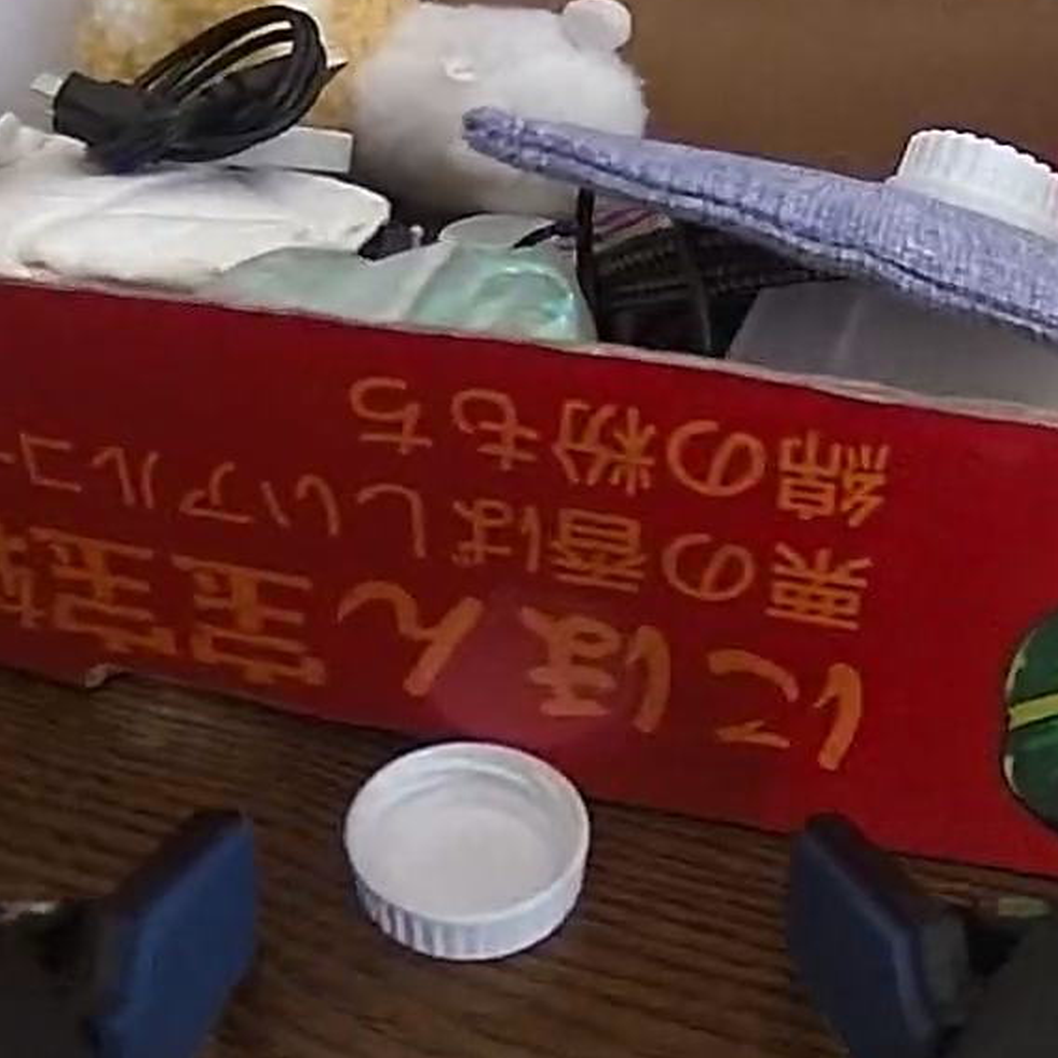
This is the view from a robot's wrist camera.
Pretend the robot grabs the white bottle cap @ <466, 850> and brings it to the purple woven pouch. Does the gripper carry it left or right in the frame?
[A] right
[B] left
Answer:
A
In the picture, would the purple woven pouch be moved right or left to get to the red cardboard box @ <522, 546>?
[A] left
[B] right
Answer:
A
With respect to the image's vertical axis, is the white bottle cap @ <466, 850> displaced down or up from the red cardboard box @ <522, 546>?
[A] down
[B] up
Answer:
A
Image-space vertical direction needed to move the white bottle cap @ <466, 850> onto the purple woven pouch: up or down?
[A] down
[B] up
Answer:
B
Is the white bottle cap @ <466, 850> too wide to grasp if the fingers open to 40 mm?
[A] No
[B] Yes
Answer:
A
